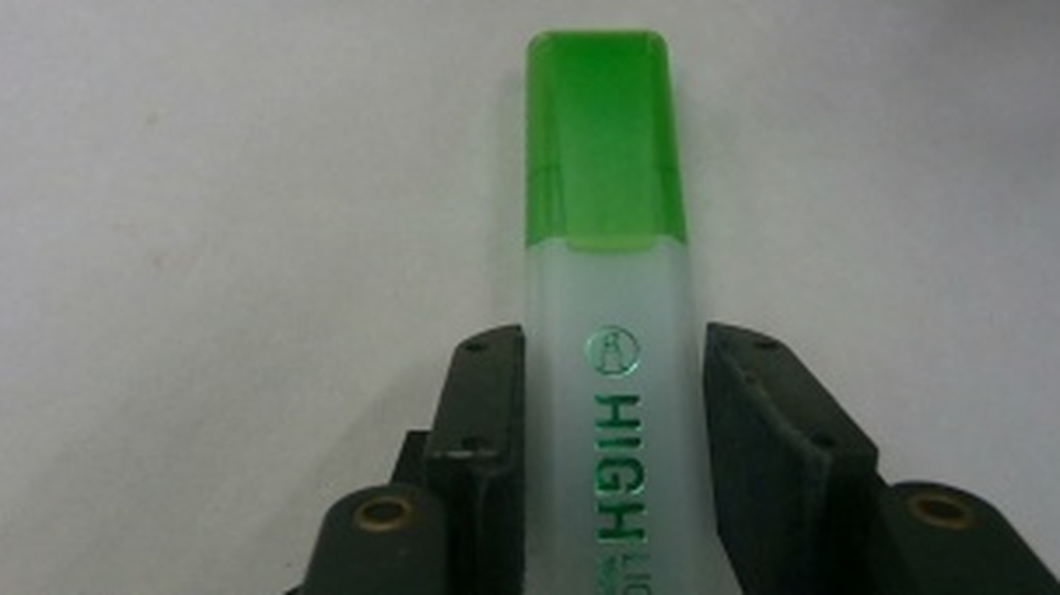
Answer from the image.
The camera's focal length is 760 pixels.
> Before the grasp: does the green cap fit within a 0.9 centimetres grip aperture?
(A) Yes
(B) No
B
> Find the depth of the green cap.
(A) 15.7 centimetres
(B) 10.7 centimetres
B
